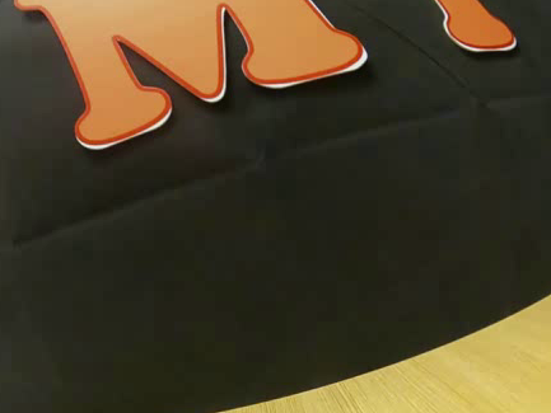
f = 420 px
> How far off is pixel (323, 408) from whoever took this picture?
about 17.7in
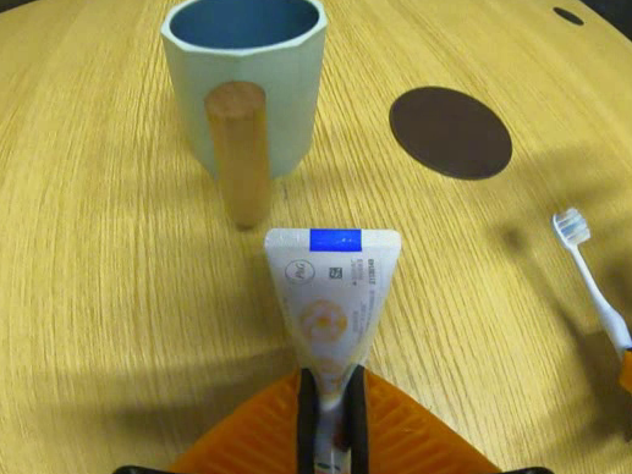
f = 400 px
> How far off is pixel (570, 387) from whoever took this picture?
about 7.3in
